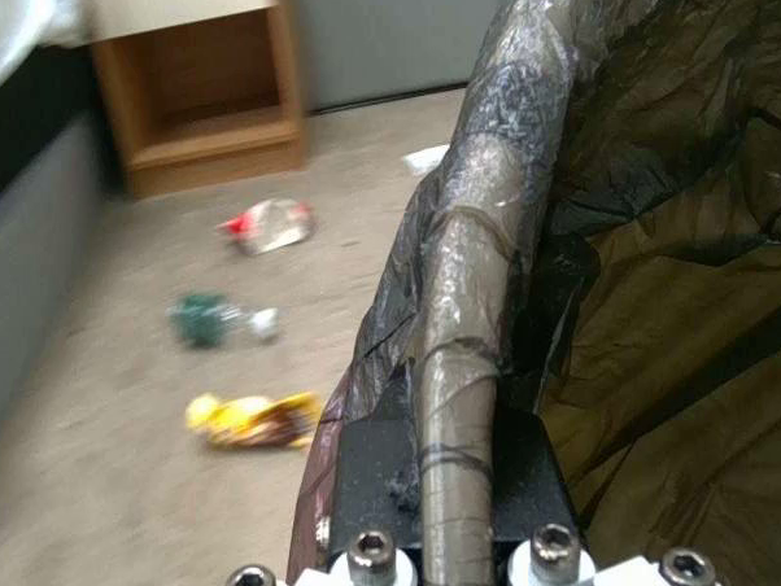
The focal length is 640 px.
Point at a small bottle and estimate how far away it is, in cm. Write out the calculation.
Location: (203, 316)
Endpoints: (170, 319), (276, 319)
Size in pixels = 276 - 170 = 106 px
True size: about 16.0 cm
Distance = focal length * true size / size in pixels = 640 * 16.0 / 106 = 96.6 cm
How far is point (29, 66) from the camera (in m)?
1.060
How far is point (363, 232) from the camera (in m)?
1.145
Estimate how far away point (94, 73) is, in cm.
131.8
